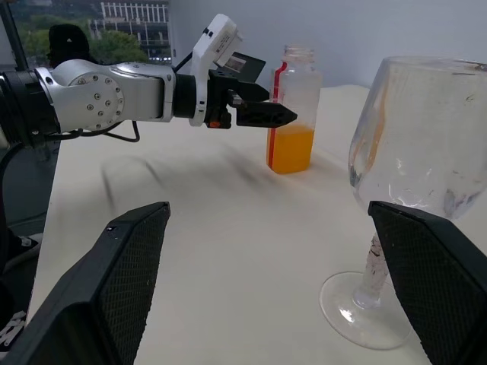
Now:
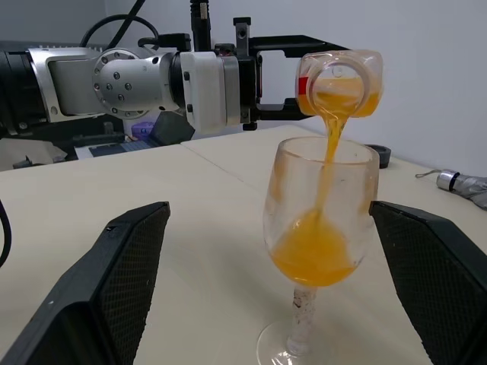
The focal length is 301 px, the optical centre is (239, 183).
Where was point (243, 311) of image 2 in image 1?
[306, 258]
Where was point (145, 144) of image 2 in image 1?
hidden
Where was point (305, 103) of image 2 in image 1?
moved
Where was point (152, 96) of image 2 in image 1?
moved
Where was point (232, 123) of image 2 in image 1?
moved
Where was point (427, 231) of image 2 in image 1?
on the gripper
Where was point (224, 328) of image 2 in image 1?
[286, 273]
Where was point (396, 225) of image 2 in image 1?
on the gripper
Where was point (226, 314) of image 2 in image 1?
[288, 259]
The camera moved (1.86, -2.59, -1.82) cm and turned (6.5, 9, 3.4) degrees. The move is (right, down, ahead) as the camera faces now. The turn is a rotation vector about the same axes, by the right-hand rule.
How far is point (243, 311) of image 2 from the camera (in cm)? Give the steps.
In image 1: (306, 258)
Lens distortion: small
With the camera's turn undone = (306, 258) rotated by (-6.5, -9, -3.4) degrees = (264, 290)
Disparity in x = 264 - 243 = 21 px
Pixels from centre = 264 - 239 = 25 px
Depth = (focal length * move right - pixels from centre * move ahead) / disparity = (301 * 1.86 - 25 * (-1.82)) / 21 = (559.86 - (-45.5)) / 21 = 605.36 / 21 = 28.8 cm
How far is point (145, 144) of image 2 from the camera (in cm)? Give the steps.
In image 1: hidden, so can't triangulate
Depth by eye ≈ 107.0 cm
